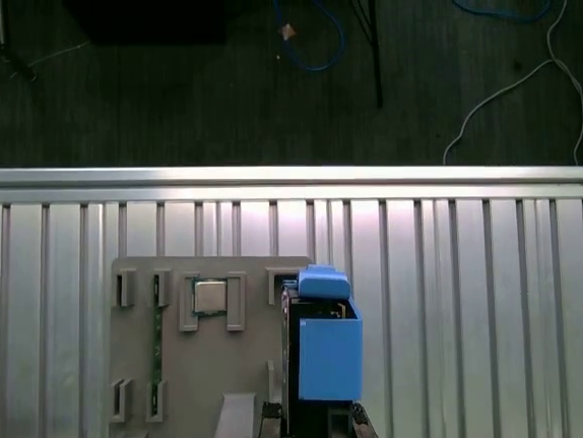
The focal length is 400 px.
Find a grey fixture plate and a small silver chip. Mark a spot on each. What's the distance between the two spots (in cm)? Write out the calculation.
Grey fixture plate: pixel (213, 390), depth: about 40.8 cm
Small silver chip: pixel (209, 297), depth: about 40.3 cm
Difference in the image plane: about 9.6 cm
Depth difference = 40.8 - 40.3 = 0.5 cm
Distance = sqrt(difference in the image plane^2 + depth difference^2) = sqrt(9.6^2 + 0.5^2) = 9.6 cm
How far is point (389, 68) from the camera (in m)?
1.305
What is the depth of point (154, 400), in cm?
38.5
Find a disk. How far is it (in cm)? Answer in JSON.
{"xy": [327, 347], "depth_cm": 12.5}
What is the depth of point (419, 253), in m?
0.443
